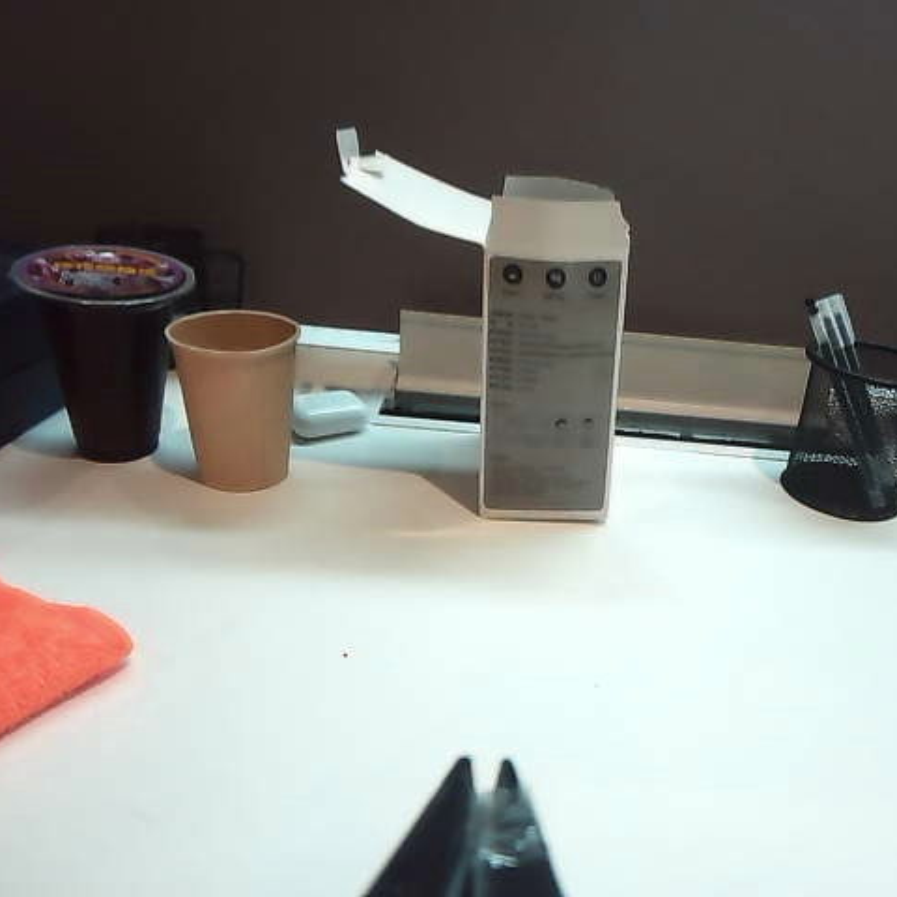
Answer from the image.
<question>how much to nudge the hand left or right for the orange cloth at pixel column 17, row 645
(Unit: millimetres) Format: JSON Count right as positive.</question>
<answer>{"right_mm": -223}</answer>
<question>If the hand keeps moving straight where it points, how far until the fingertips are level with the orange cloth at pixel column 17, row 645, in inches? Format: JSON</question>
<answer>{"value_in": 8}</answer>
